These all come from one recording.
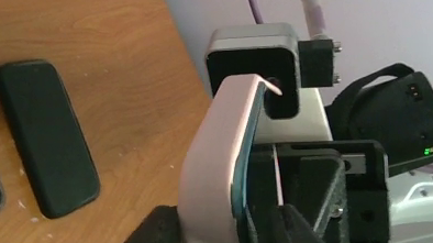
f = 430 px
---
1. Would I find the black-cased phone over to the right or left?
Left.
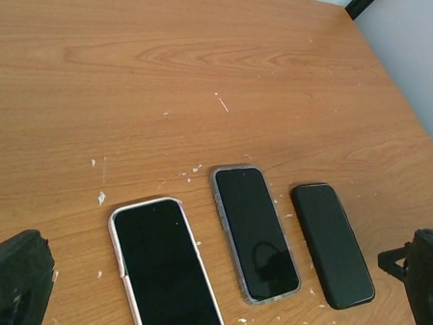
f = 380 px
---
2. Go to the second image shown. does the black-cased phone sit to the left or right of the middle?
Right.
